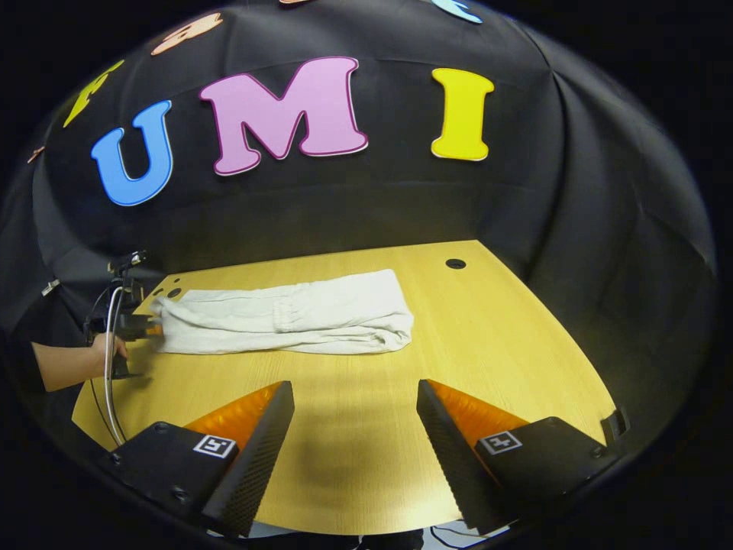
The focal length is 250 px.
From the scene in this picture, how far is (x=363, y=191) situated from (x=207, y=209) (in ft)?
1.391

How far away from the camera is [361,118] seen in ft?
1.438

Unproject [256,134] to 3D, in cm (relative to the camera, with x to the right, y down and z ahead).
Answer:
(-23.8, -36.5, 42.5)

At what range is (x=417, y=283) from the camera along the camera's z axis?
56.0 cm

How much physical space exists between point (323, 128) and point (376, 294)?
1.406 feet

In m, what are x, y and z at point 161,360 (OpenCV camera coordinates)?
(-0.453, 0.215, 0.370)

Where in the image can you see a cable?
[107,382]

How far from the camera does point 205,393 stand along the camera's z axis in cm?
31.3

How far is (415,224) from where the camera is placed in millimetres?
667

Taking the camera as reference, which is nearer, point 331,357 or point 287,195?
point 331,357

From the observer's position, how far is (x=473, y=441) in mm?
72

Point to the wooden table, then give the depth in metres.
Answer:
(484,351), 0.364 metres

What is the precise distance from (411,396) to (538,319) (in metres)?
0.313

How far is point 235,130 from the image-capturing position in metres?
0.403

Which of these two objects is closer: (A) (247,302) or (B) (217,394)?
(B) (217,394)

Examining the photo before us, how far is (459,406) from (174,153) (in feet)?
2.420

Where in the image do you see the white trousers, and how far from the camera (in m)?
(285, 321), 0.439 m

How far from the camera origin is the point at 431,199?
61.0cm

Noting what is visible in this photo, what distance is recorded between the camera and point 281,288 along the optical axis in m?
0.571

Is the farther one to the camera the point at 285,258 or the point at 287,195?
the point at 285,258
